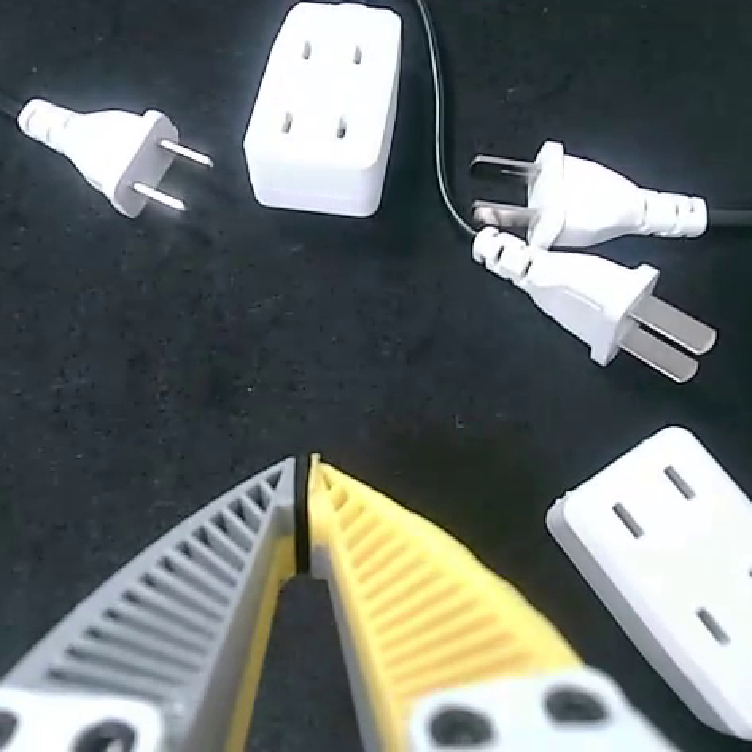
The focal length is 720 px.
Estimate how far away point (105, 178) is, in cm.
16.6
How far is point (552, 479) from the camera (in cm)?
15.3
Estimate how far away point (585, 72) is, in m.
0.180
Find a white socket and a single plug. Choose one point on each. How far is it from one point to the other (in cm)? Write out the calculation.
White socket: at (321, 108), depth ≈ 15.7 cm
Single plug: at (110, 148), depth ≈ 16.8 cm
Gap in the image plane ≈ 5.0 cm
Depth gap = 16.8 - 15.7 = 1.1 cm
Straight-line distance = √(gap in the image plane² + depth gap²) = √(5.0² + 1.1²) = 5.1 cm
